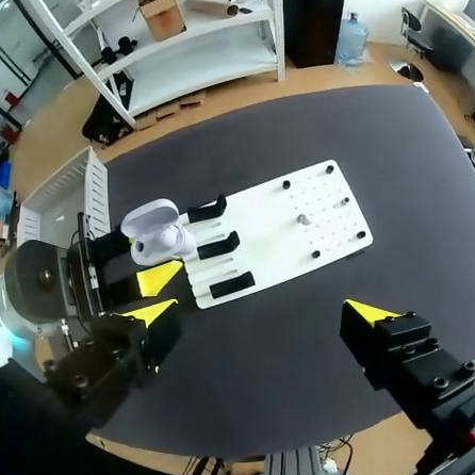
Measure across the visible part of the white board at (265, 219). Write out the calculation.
True size ≈ 15.6 cm
Edges: (253, 187), (288, 279)
Size in the image = √((288 - 253)² + (279 - 187)²) = 98 px
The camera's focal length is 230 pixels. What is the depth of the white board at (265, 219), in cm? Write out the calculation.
Depth = focal length · true size / size in the image = 230 · 15.6 / 98 = 36.6 cm
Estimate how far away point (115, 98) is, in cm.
103.5
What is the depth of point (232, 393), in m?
0.29
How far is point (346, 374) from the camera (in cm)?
29.1
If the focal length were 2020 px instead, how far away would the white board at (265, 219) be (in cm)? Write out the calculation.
Depth = focal length · true size / size in the image = 2020 · 15.6 / 98 = 321.6 cm
